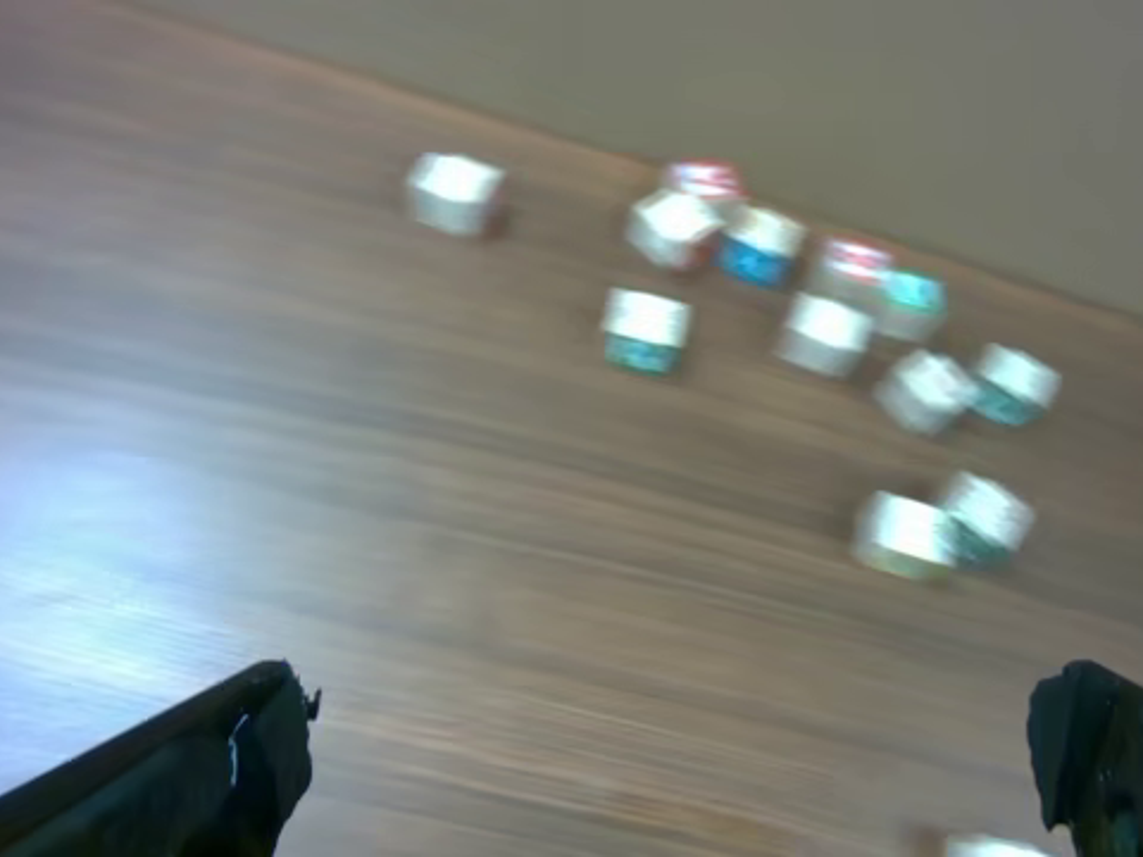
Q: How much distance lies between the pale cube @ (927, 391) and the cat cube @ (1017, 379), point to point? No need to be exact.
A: 6 cm
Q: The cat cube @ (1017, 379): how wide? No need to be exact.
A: 5 cm
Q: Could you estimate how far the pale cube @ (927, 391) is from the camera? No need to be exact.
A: 44 cm
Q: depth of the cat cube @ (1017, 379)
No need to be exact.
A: 45 cm
